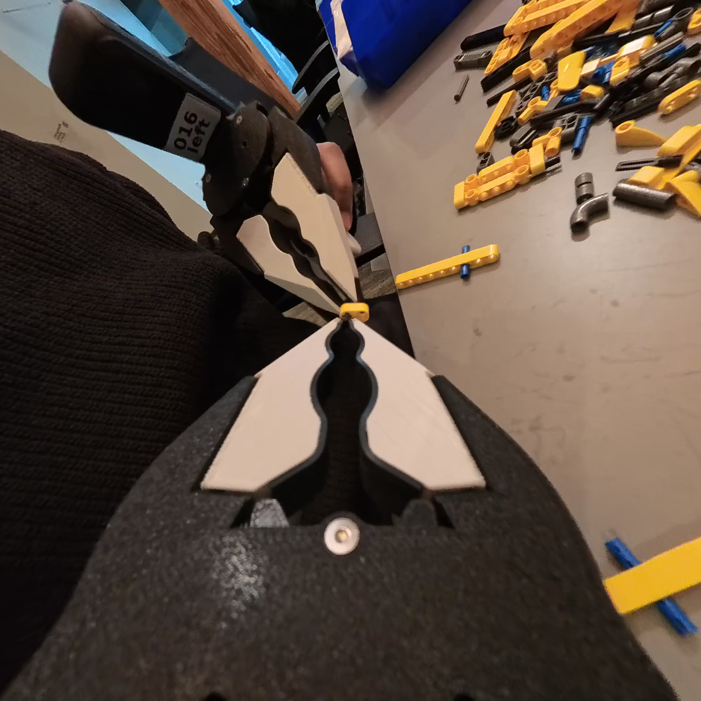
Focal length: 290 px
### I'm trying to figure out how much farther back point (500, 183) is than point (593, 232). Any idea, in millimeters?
44 mm

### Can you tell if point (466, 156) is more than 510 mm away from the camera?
no

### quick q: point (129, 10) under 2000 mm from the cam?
no

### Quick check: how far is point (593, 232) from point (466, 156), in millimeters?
139 mm

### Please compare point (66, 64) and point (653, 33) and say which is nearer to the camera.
point (66, 64)

